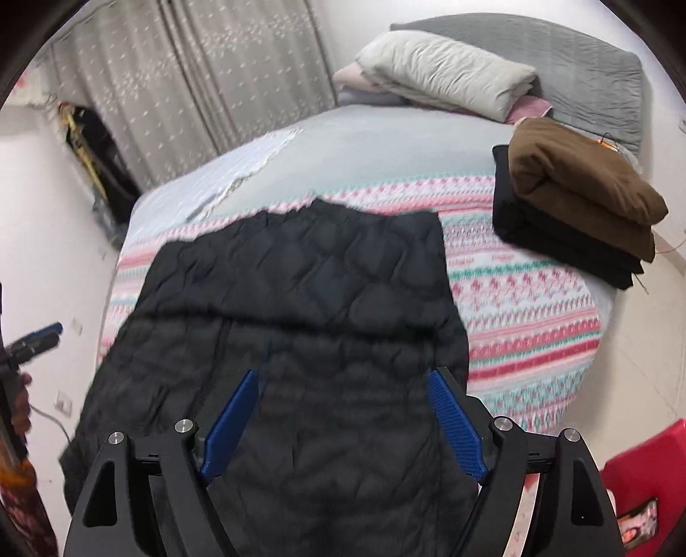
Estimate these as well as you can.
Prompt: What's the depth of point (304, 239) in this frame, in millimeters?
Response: It's 357 millimeters away.

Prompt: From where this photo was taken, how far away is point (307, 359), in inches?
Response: Roughly 10.9 inches.

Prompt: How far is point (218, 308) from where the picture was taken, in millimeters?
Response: About 325 millimeters.

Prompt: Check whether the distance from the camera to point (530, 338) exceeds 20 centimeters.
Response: Yes

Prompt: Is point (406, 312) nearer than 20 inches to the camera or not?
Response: Yes

